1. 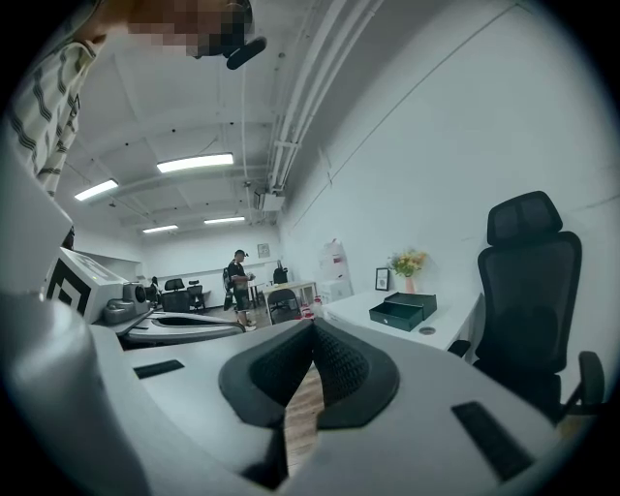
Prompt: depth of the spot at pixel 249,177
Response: 3.195 m

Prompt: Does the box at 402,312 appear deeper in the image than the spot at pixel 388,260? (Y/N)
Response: N

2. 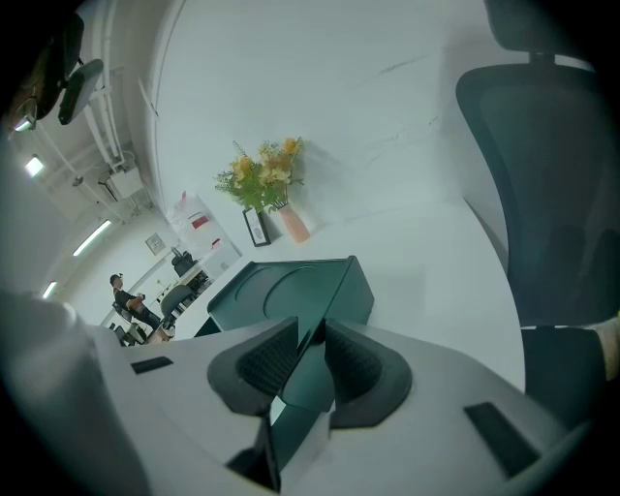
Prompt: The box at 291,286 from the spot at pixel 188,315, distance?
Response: 0.619 m

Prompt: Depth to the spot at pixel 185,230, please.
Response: 0.909 m

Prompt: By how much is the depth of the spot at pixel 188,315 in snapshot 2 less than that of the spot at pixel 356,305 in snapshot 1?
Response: 0.510 m

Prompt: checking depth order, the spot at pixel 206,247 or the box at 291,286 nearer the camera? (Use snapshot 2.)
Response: the box at 291,286

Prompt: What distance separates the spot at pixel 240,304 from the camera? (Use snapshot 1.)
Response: 2.655 m

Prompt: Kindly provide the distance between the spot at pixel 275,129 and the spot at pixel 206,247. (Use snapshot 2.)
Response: 1.038 m

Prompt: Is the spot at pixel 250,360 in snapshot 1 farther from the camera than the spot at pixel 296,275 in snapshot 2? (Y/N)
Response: N

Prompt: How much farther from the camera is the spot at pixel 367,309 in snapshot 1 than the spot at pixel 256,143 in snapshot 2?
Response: 0.421 m

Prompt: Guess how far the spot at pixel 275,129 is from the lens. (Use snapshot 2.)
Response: 0.374 m

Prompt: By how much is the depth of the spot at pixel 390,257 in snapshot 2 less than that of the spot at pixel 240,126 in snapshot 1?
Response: 1.829 m

